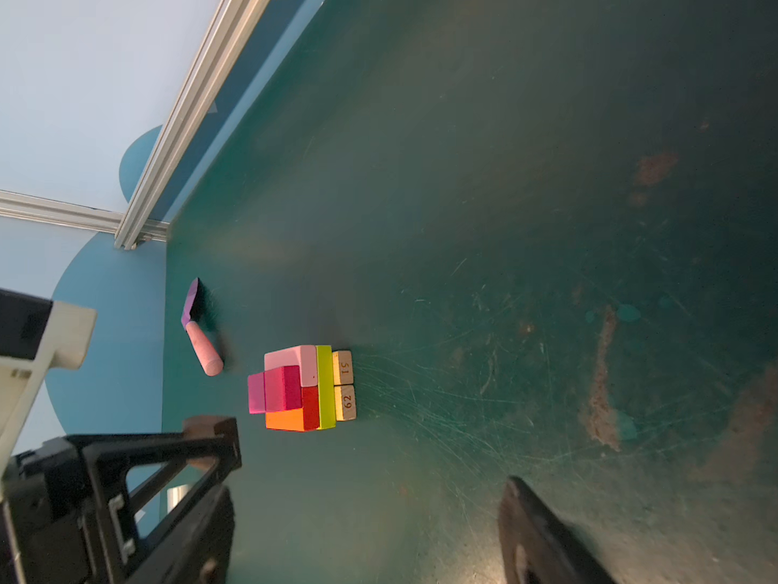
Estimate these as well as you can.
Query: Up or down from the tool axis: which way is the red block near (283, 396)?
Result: Down
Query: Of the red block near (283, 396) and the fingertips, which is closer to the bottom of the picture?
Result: The fingertips
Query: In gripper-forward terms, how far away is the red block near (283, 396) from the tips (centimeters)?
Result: 14.5 cm
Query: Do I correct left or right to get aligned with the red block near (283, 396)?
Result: Left
